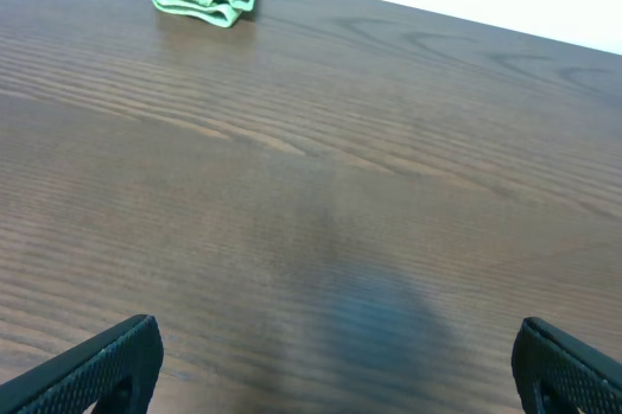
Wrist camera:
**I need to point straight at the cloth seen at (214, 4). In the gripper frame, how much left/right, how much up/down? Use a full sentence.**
Move the gripper 0.129 m to the left and 0.081 m up.

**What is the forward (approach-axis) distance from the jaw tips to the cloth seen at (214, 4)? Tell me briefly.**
0.389 m forward.

